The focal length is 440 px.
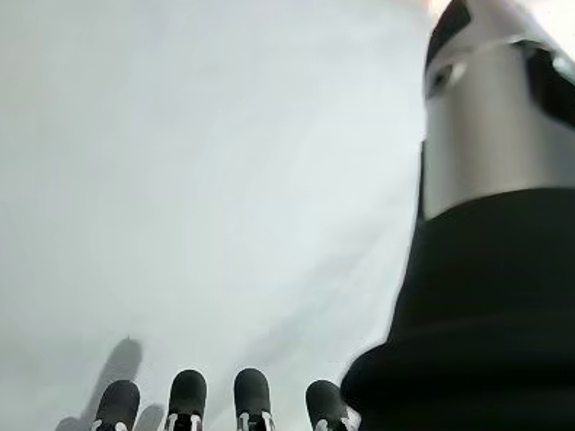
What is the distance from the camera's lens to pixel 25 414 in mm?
198

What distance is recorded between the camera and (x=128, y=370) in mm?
224

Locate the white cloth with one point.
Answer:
[18,181]

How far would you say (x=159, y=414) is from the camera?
0.704ft

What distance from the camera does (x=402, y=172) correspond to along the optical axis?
455 millimetres

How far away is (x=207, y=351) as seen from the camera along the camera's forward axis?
244 mm

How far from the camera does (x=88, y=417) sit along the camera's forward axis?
8.17 inches

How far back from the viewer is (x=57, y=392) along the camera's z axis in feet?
0.683
